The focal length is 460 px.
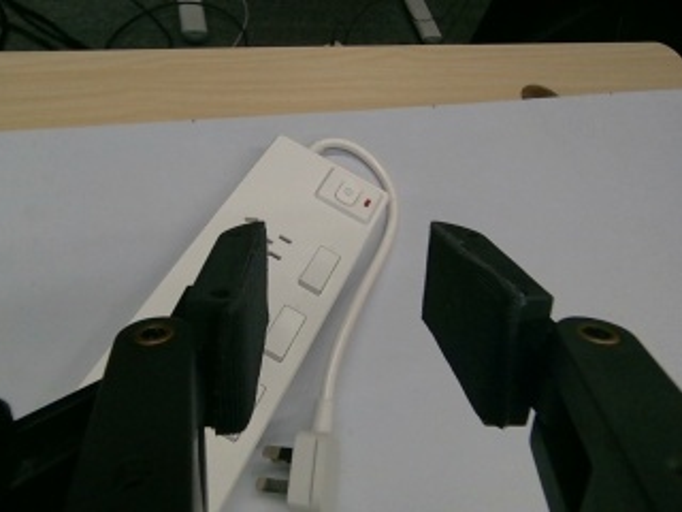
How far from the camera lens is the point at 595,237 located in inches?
14.61

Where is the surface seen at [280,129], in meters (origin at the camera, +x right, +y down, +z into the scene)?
(-0.046, -0.094, 0.343)

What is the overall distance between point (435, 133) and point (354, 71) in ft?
0.341

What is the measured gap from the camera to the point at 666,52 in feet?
1.917

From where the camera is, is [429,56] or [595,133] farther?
[429,56]

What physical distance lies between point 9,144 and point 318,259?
0.210 metres

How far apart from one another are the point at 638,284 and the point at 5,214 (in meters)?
0.435

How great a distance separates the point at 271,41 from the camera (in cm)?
139.5

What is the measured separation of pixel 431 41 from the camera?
154.1 centimetres

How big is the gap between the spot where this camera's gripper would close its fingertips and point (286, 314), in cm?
14.1

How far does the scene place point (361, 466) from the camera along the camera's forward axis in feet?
0.810

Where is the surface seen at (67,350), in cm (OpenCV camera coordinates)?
(-14.4, 5.0, 23.4)

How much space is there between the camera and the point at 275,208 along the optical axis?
0.280 m

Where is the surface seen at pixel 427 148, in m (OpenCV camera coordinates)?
(0.068, -0.085, 0.371)

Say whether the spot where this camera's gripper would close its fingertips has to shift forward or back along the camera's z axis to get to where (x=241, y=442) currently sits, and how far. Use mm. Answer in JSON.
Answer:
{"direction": "forward", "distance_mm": 101}

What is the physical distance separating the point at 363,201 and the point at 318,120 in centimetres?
9.6

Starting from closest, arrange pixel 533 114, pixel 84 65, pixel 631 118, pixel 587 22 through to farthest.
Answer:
pixel 84 65
pixel 533 114
pixel 631 118
pixel 587 22

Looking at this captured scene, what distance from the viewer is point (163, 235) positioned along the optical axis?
278 mm

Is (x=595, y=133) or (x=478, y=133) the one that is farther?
(x=595, y=133)

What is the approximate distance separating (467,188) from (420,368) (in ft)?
0.495

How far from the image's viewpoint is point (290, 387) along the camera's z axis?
0.254 meters

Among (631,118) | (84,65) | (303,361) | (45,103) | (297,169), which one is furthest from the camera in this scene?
(631,118)

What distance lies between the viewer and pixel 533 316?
0.078 metres

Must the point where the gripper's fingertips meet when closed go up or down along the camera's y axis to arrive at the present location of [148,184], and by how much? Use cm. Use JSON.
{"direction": "up", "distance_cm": 5.4}

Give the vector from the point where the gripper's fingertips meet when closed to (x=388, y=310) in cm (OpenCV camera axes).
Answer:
(2.7, 2.7, 18.1)

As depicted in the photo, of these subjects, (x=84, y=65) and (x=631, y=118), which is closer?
(x=84, y=65)

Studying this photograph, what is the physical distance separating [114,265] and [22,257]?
4.9 cm
